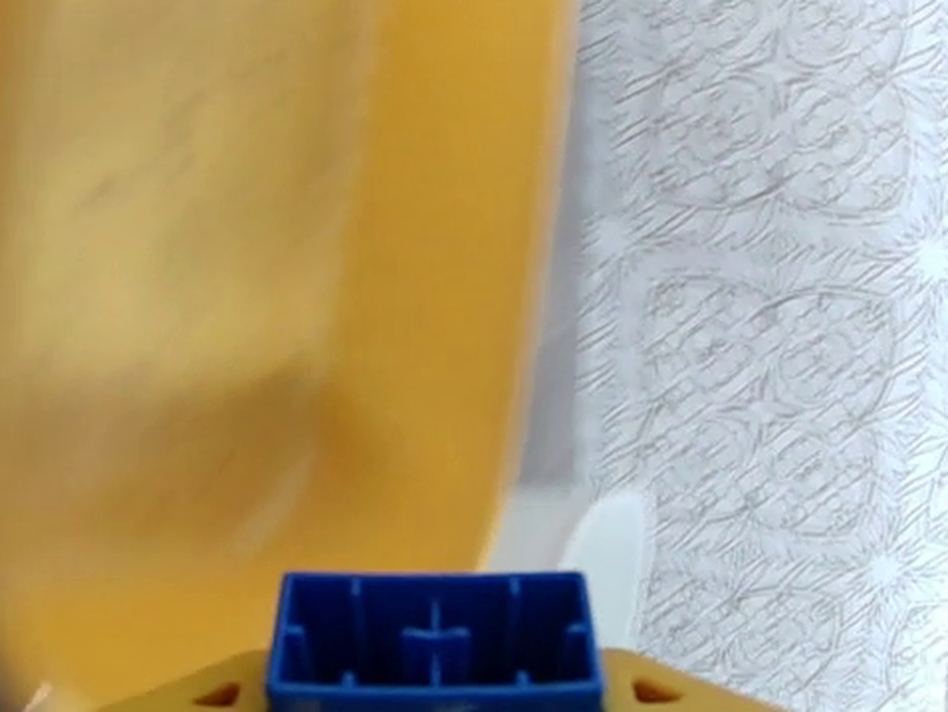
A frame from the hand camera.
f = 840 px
Question: For the yellow tub at column 197, row 296 to reach the blue studded plastic brick at column 435, row 703, which depth direction relative to the camera is needed: farther or closer?
Answer: Closer.

Question: Down or up: in the picture, where is the yellow tub at column 197, row 296 compared with the blue studded plastic brick at column 435, row 703?
Answer: Up.

Question: If only the yellow tub at column 197, row 296 can move, must it move right to line up with the gripper?
Answer: Yes.

Question: In image coordinates, is the blue studded plastic brick at column 435, row 703 located right or left of the yellow tub at column 197, row 296?
Answer: Right.

